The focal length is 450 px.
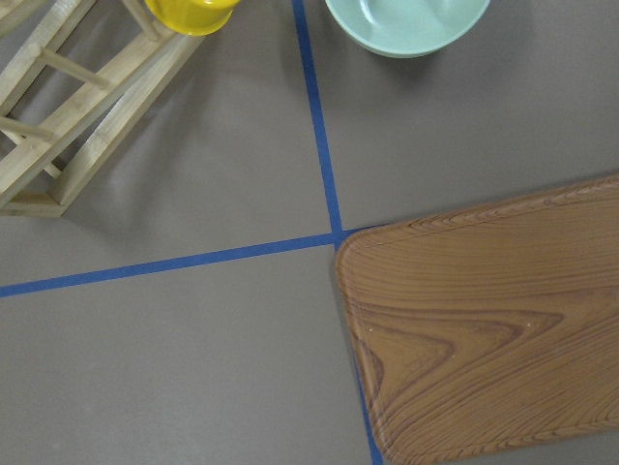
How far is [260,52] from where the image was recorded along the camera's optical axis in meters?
0.40

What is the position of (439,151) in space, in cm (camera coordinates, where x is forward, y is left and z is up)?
(38.8, -11.2, 7.2)

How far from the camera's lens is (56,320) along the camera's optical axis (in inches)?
16.30

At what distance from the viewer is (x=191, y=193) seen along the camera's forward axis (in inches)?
15.88

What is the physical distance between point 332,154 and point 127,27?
0.22 metres

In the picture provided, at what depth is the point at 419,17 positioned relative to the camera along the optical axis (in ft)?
1.25

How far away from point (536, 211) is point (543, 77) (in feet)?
0.38

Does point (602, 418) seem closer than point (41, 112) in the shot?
Yes

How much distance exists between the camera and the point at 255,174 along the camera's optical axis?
1.310 ft

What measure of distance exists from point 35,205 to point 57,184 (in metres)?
0.04

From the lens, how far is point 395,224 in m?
0.38

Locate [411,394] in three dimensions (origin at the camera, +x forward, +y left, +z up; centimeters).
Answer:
(38.1, -8.6, -13.5)

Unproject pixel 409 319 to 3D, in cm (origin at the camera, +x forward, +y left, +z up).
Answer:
(37.9, -8.4, -7.1)

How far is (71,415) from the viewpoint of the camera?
0.42 metres

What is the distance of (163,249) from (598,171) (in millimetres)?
382

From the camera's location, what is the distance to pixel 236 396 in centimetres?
40.6

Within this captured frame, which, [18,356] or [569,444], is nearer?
[569,444]

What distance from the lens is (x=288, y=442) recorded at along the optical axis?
1.327 feet

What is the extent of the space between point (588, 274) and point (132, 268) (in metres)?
0.39

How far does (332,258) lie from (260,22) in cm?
21.6
